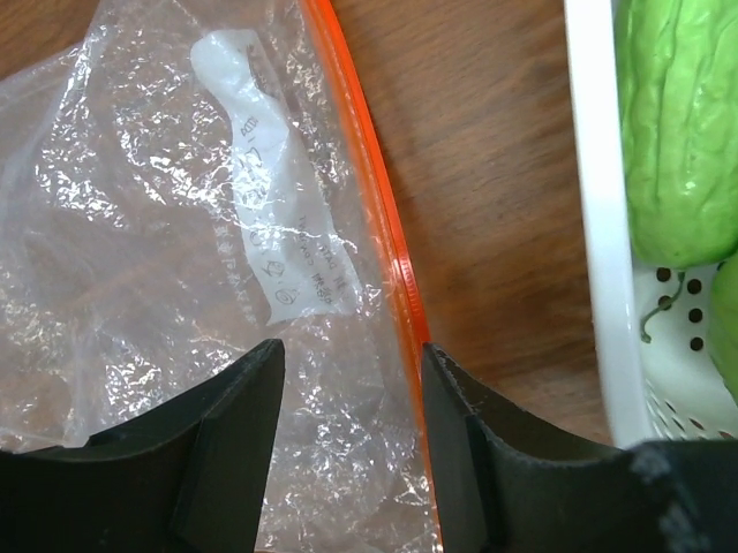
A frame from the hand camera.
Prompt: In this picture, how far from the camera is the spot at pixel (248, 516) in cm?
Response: about 11.1 centimetres

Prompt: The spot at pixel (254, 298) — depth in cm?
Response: about 22.5 centimetres

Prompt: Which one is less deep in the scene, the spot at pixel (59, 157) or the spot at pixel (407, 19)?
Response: the spot at pixel (407, 19)

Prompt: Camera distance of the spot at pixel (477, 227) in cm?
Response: about 20.2 centimetres

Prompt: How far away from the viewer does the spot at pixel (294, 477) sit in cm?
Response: about 23.1 centimetres

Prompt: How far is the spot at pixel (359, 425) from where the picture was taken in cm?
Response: about 22.3 centimetres

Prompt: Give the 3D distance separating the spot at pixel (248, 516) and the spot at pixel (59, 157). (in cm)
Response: about 22.3 centimetres

